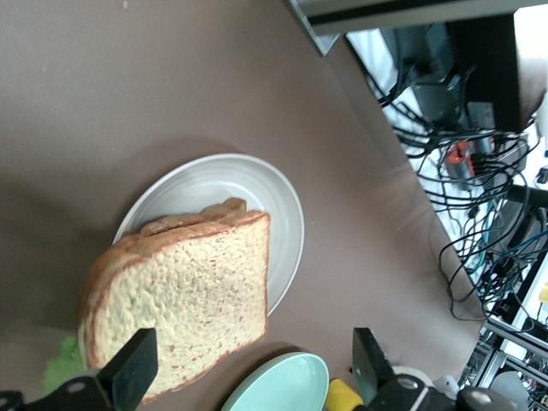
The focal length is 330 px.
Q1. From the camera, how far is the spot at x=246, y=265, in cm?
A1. Around 27.8 centimetres.

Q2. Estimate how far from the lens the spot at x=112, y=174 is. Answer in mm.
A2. It's about 254 millimetres away.

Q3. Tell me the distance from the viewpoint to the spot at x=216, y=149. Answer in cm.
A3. 30.4 centimetres, roughly.

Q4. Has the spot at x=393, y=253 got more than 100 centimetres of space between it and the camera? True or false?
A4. false

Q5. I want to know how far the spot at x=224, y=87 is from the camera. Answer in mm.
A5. That's 291 millimetres.

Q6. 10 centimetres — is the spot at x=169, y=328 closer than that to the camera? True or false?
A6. false

